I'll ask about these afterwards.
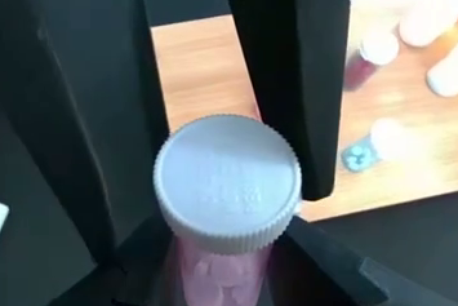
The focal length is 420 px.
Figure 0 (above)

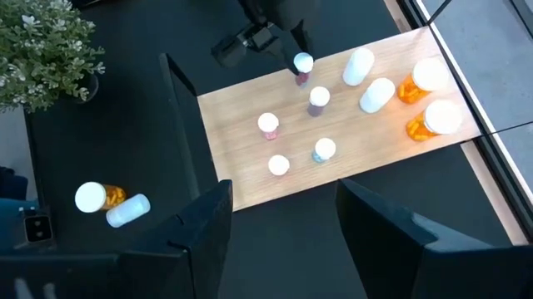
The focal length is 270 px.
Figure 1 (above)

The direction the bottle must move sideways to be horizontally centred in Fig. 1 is left.
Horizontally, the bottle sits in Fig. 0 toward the right.
